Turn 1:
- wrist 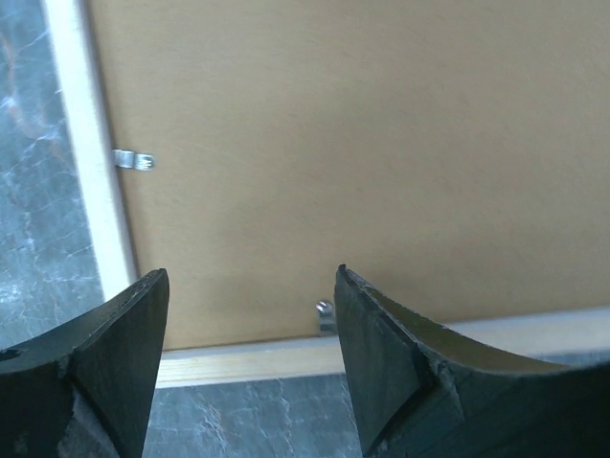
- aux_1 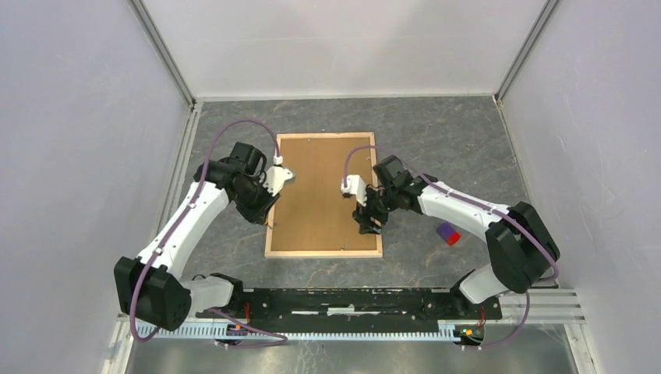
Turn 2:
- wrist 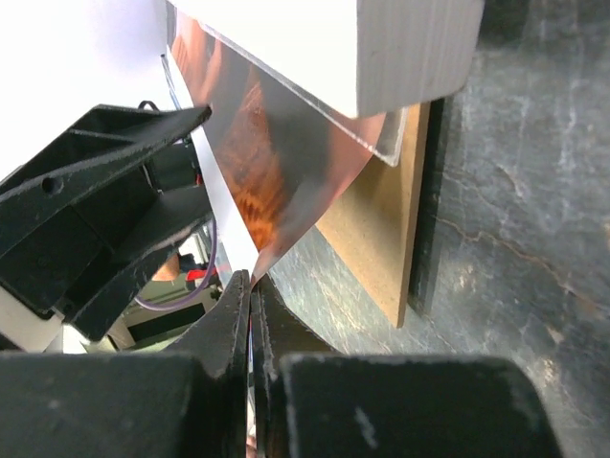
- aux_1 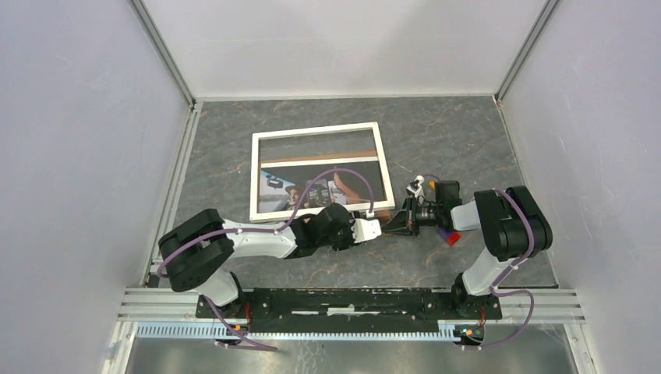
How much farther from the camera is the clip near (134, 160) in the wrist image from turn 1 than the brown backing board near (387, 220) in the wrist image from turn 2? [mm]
86

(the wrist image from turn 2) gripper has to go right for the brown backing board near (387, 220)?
Yes.

